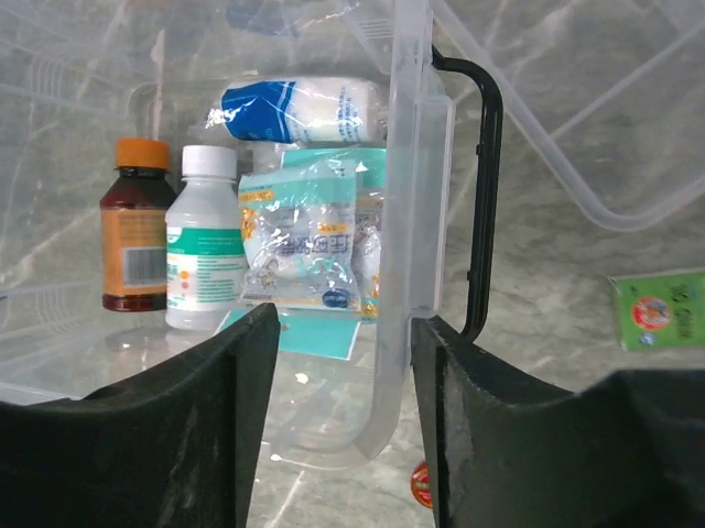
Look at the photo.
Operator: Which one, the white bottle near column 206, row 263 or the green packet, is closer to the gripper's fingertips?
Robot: The white bottle.
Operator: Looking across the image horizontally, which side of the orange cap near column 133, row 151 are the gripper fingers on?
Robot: Right.
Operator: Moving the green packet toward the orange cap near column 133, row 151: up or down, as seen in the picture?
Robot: Up.
